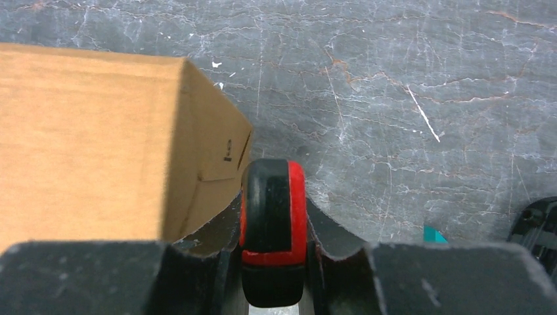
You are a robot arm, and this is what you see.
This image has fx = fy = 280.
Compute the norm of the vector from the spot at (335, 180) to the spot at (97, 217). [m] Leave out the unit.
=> 0.222
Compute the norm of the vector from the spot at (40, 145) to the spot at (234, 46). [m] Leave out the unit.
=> 0.224
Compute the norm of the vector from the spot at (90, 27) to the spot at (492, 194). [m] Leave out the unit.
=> 0.484
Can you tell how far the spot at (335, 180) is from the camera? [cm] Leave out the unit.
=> 30.2
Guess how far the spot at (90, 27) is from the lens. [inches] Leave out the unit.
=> 13.1
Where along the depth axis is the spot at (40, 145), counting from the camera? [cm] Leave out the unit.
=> 14.2
